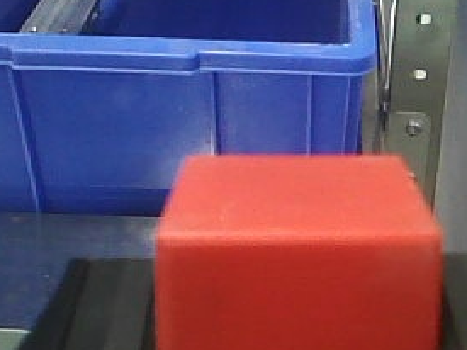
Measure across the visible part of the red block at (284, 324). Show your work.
Actual size ~ 3.2 cm
Edges: (157, 324), (438, 324)
Size in pixels = 438 - 157 = 281 px
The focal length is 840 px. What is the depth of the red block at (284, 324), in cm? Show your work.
Depth = focal length * actual size / size in pixels = 840 * 3.2 / 281 = 9.6 cm
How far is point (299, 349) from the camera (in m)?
0.093
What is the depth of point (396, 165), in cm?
11.2
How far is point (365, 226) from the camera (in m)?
0.091
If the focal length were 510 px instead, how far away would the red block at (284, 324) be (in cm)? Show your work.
Depth = focal length * actual size / size in pixels = 510 * 3.2 / 281 = 5.8 cm
